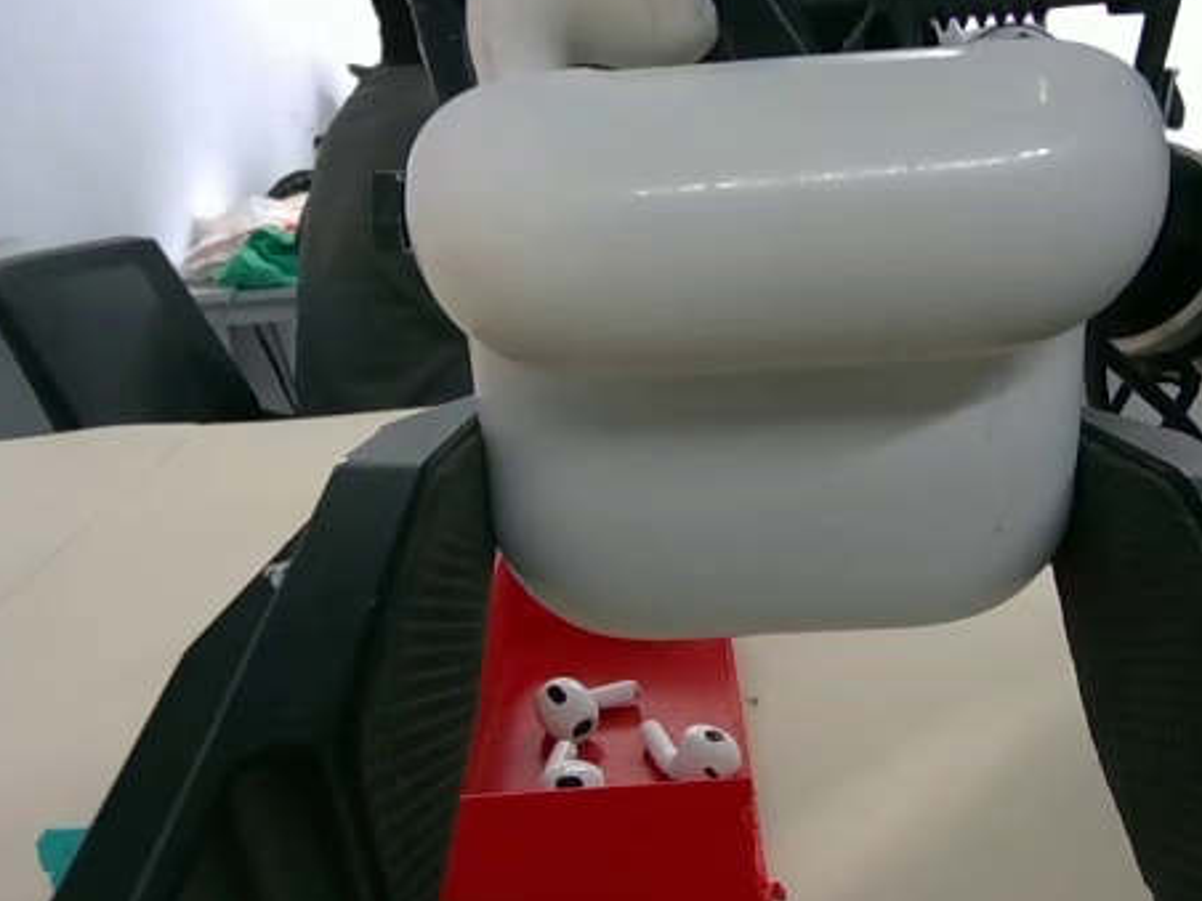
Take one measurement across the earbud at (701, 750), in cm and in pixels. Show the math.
Real size ~ 2.6 cm
Edges: (647, 750), (740, 750)
Size in pixels = 740 - 647 = 93 px
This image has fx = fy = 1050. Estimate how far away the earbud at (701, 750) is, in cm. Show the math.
Depth = focal length * real size / size in pixels = 1050 * 2.6 / 93 = 29.4 cm
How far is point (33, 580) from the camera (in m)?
0.45
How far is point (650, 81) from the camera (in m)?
0.07
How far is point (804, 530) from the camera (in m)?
0.08
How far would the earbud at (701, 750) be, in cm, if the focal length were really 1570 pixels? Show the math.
Depth = focal length * real size / size in pixels = 1570 * 2.6 / 93 = 43.9 cm
